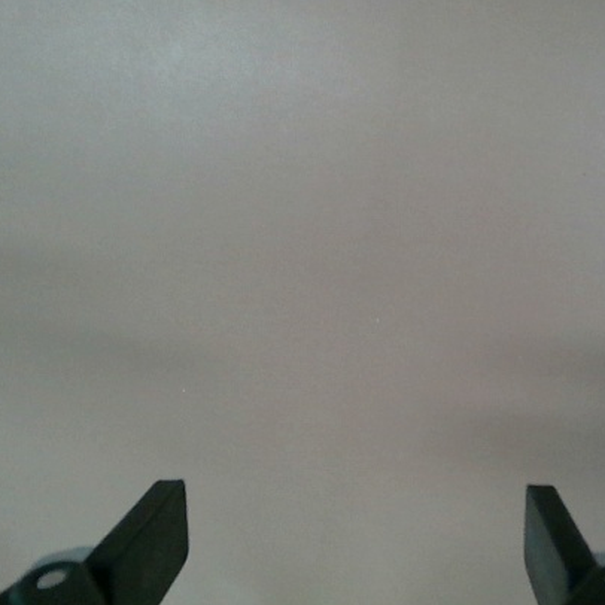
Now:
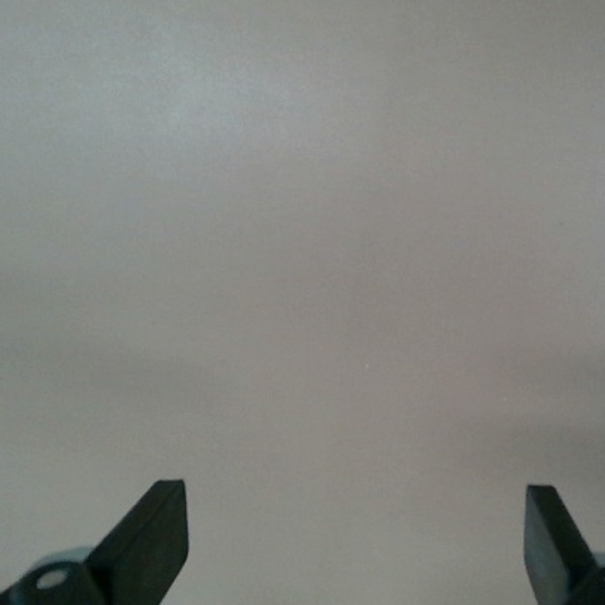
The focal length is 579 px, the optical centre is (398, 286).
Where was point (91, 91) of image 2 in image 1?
[87, 20]
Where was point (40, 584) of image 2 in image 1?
on the gripper
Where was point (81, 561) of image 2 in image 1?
on the gripper
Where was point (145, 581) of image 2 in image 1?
on the gripper
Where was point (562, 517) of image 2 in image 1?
on the gripper
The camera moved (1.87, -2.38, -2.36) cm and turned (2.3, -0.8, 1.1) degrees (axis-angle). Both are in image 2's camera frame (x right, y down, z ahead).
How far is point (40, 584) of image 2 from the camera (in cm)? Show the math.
Match in image 1: it moves with the camera, so can't triangulate
Estimated depth ~ 10.4 cm
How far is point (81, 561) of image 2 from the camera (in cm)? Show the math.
Match in image 1: it moves with the camera, so can't triangulate
Estimated depth ~ 11.3 cm
